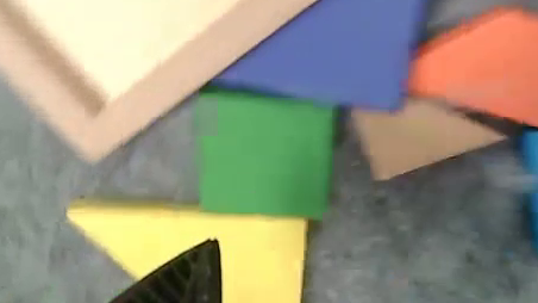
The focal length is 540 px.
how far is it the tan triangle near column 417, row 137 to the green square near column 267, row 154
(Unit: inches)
About 1.6 inches.
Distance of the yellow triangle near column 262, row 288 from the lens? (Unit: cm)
About 16.8 centimetres.
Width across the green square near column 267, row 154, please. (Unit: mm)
About 37 millimetres.
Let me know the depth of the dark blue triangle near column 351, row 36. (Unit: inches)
About 5.2 inches.
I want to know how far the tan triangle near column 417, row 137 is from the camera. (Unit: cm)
About 14.7 centimetres.
